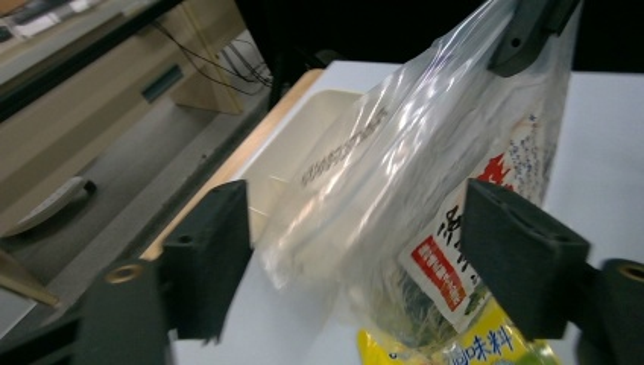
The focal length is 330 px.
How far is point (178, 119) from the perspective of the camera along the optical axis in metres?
1.905

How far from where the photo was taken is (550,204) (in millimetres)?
349

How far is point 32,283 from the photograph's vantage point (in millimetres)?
1260

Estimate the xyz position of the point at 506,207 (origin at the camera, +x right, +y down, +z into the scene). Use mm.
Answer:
(46, 6, 83)

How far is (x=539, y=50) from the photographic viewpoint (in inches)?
4.92

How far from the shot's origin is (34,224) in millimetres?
1482

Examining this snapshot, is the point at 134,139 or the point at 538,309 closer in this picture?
the point at 538,309

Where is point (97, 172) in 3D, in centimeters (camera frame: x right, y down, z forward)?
(-120.4, -5.4, 175.4)

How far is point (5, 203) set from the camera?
1068 mm

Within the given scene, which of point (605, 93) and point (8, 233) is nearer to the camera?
point (605, 93)

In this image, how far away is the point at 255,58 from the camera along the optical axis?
1951 millimetres

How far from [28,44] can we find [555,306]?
148.2cm

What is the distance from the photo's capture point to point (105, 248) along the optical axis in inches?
53.85

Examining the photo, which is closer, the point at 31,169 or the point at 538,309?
the point at 538,309

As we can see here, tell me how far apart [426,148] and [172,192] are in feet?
5.085

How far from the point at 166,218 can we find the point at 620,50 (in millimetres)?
1545

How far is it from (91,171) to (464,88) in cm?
211.6

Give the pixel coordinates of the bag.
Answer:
(395, 175)
